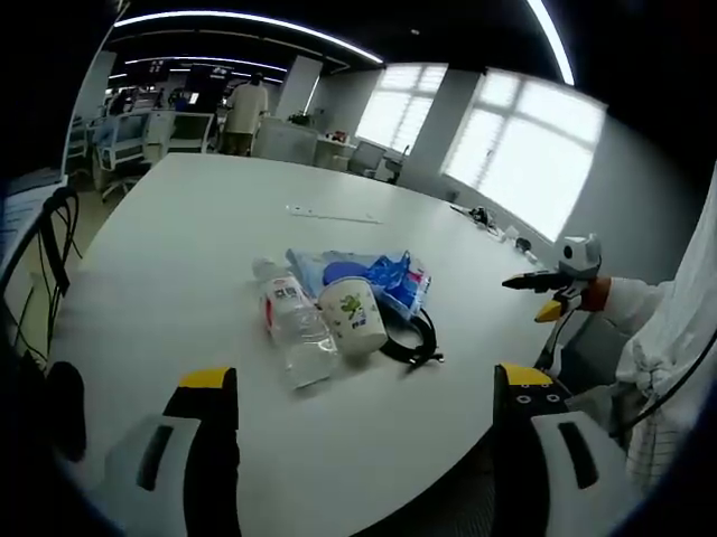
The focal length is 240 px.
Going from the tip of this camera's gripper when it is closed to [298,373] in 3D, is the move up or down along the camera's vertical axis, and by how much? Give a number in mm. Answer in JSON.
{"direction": "down", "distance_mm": 57}

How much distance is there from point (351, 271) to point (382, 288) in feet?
0.343

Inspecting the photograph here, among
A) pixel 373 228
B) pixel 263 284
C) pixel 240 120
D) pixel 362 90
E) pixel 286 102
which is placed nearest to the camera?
pixel 263 284

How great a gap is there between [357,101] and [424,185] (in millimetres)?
2908

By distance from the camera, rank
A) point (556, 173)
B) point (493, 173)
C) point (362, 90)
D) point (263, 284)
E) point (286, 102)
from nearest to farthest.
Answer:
point (263, 284) → point (556, 173) → point (493, 173) → point (362, 90) → point (286, 102)

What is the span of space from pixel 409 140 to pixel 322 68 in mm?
4038

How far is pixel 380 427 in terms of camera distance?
202 millimetres

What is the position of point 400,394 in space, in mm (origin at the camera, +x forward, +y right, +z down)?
(248, 41, 152)

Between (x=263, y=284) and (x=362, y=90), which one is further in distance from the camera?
(x=362, y=90)

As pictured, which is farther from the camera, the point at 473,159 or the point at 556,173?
the point at 473,159

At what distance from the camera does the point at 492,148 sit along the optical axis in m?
2.274

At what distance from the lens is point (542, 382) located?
0.073m

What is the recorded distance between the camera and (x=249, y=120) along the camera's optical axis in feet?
6.689

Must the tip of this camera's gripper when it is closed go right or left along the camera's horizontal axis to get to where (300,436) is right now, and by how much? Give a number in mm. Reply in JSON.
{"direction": "left", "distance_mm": 57}

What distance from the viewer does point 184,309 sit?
0.222m

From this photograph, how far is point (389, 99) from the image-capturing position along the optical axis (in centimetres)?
357.4

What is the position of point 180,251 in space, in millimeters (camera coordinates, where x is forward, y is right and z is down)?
(295, -298, -24)

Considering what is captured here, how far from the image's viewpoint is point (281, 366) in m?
0.225

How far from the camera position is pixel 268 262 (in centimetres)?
29.5

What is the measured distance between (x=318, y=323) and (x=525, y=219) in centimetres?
258.8

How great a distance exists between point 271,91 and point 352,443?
22.264 feet

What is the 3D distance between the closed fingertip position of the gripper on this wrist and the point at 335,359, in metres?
0.114

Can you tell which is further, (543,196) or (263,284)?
(543,196)

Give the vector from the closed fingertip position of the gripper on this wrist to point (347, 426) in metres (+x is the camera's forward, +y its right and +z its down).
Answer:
(0.069, -0.015, 0.108)

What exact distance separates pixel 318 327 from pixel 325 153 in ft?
12.512

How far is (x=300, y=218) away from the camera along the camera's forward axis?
543mm

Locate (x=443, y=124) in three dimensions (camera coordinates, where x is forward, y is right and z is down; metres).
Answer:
(2.727, 1.070, -1.962)
